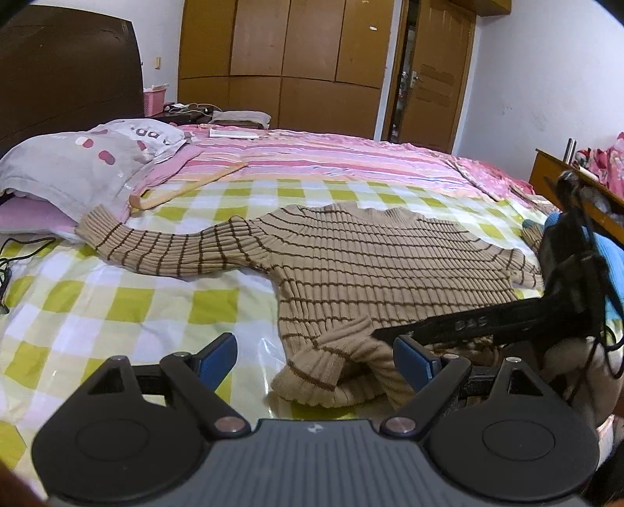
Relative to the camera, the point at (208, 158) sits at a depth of 0.817 metres.
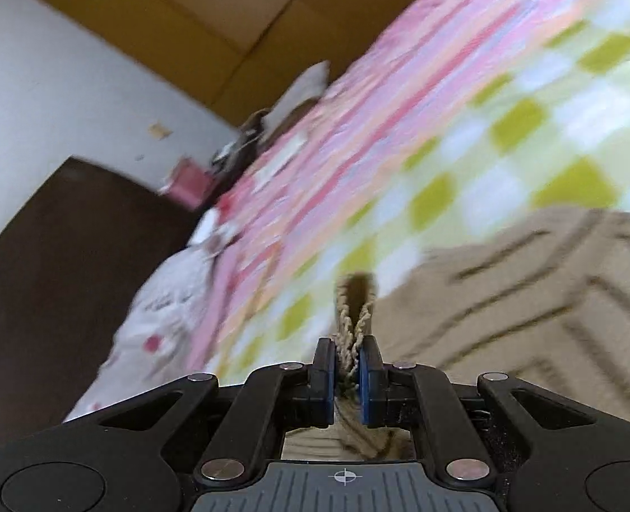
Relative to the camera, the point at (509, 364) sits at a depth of 0.216 metres.
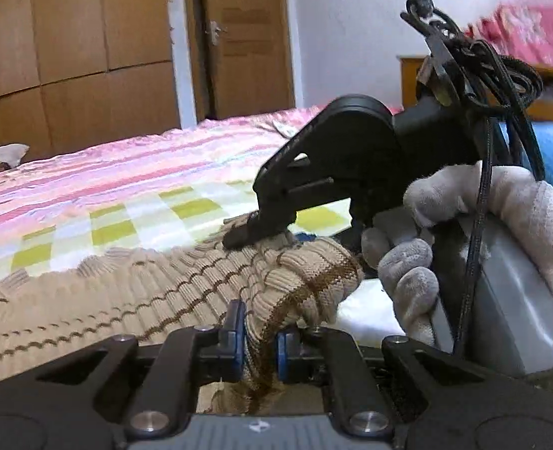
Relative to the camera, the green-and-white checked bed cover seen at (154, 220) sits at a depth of 0.478 metres.
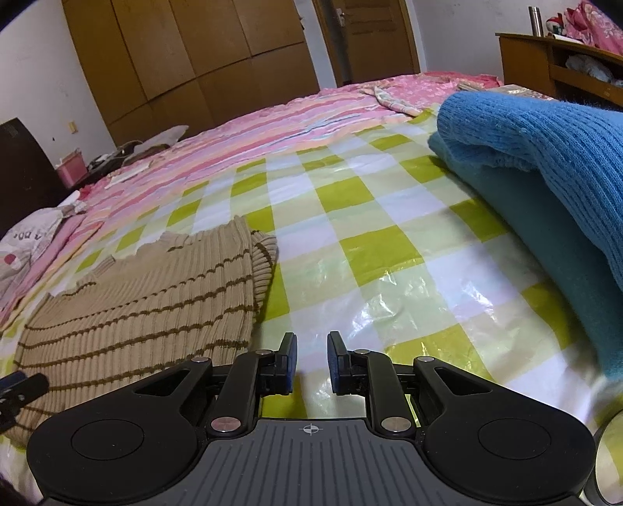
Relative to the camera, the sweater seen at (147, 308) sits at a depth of 0.217 metres.
